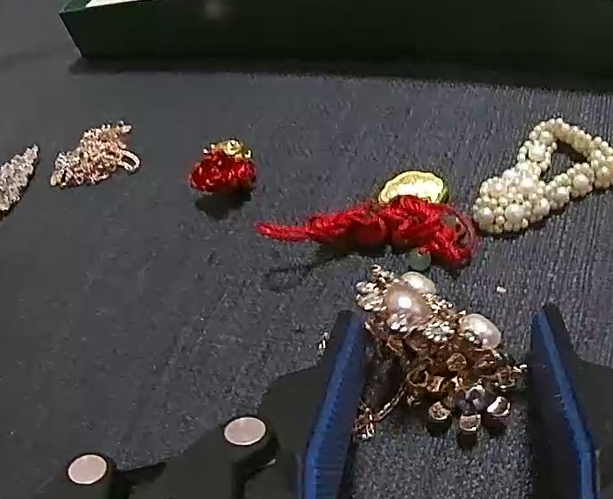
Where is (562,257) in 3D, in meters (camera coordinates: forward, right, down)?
(0.137, 0.069, 0.003)

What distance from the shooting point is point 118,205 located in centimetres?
20.6

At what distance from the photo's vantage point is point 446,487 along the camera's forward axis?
11.4 cm

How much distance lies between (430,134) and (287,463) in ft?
0.428

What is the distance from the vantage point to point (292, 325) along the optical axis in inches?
6.00

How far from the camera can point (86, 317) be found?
0.583ft

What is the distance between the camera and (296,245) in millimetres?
168

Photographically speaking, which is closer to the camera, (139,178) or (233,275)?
(233,275)

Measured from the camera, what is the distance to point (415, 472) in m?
0.119

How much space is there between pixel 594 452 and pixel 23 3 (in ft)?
1.789

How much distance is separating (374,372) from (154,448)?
0.067 metres

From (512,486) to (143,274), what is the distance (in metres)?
0.131

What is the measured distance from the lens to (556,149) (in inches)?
6.21

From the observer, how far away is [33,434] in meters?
0.157

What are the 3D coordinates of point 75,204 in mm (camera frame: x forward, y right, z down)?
(215, -99, -16)

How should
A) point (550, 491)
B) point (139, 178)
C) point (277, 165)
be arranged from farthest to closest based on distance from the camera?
1. point (139, 178)
2. point (277, 165)
3. point (550, 491)

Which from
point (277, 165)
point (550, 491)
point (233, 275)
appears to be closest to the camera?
point (550, 491)

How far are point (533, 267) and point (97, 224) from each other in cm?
15.9

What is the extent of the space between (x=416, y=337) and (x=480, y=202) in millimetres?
45

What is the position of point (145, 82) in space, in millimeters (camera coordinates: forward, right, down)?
(255, -83, -79)

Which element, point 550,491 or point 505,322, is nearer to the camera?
point 550,491

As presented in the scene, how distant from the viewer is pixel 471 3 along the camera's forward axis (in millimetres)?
167

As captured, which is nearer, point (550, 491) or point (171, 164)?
point (550, 491)
